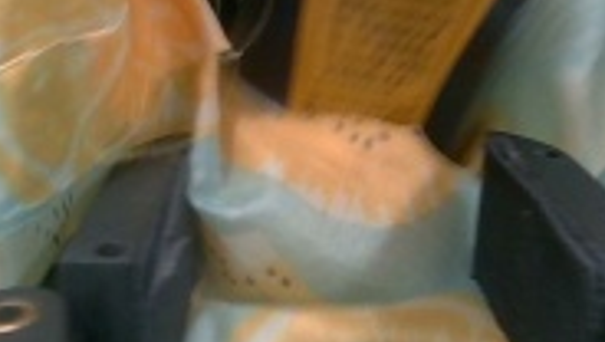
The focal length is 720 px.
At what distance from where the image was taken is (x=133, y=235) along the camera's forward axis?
7.3 centimetres

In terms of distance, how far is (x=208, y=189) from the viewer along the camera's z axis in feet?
0.285

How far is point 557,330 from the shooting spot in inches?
2.93

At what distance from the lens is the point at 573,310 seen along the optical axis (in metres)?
0.072
